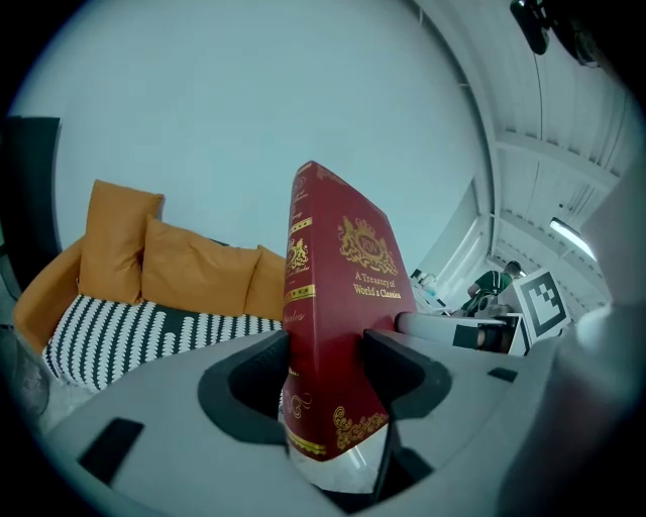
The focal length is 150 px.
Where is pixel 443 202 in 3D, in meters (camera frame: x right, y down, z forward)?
(1.140, -0.518, 1.195)

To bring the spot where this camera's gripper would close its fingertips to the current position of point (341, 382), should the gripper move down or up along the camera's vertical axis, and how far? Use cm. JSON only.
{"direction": "down", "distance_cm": 2.6}

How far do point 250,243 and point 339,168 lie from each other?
1.956 feet

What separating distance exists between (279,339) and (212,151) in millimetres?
737

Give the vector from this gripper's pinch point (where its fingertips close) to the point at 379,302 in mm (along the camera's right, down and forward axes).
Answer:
(38, -15, 11)

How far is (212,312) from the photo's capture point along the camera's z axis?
60.9cm

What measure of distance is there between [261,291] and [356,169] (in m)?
0.795

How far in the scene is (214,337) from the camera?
1.757ft

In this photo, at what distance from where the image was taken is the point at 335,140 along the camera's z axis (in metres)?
0.617

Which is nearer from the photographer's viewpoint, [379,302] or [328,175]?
[379,302]

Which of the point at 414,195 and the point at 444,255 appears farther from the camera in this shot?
the point at 444,255

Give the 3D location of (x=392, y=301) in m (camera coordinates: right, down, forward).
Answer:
(0.063, 0.042, 0.132)

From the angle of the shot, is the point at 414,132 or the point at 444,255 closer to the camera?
the point at 414,132

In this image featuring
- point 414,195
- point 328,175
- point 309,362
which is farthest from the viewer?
point 414,195

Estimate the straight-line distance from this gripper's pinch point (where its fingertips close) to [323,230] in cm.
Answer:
7.3

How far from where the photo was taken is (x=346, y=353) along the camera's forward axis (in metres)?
0.089

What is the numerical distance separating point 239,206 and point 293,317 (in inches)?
27.69

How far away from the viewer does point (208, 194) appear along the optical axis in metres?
0.542

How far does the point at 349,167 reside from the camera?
2.351 ft

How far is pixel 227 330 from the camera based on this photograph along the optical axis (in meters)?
0.600

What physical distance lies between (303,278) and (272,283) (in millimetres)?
665

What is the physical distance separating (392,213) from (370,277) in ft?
3.412

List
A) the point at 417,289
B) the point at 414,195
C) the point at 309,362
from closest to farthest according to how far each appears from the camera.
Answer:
1. the point at 309,362
2. the point at 414,195
3. the point at 417,289

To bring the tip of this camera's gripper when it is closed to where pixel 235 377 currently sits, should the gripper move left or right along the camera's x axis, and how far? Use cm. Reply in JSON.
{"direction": "left", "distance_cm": 4.2}

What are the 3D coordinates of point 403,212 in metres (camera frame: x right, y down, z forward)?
(0.592, -0.331, 1.046)

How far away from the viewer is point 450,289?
2.932 m

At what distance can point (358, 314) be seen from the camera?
0.345 feet
